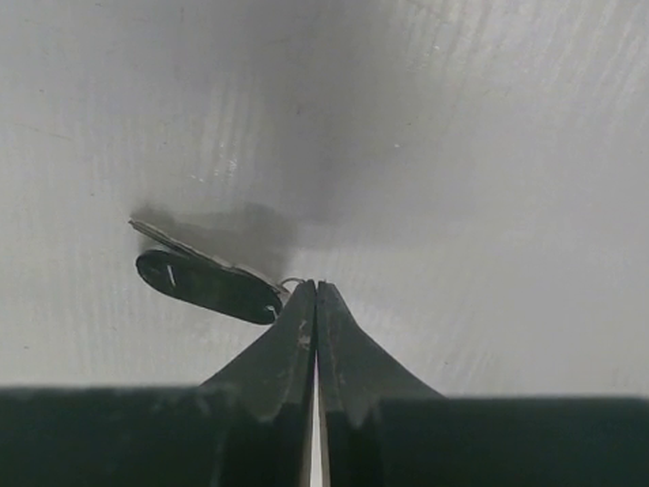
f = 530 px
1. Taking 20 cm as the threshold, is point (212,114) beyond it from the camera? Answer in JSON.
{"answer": false}
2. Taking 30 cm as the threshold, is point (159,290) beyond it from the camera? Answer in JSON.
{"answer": false}
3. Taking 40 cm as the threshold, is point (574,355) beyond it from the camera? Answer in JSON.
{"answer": false}
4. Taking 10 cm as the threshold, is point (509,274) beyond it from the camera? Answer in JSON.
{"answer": true}
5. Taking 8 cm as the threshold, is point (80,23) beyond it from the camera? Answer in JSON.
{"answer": true}
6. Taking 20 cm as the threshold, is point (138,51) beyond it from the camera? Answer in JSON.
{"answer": false}
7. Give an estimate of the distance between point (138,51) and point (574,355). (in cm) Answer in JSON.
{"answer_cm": 17.0}
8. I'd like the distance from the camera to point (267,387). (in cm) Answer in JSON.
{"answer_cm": 7.8}
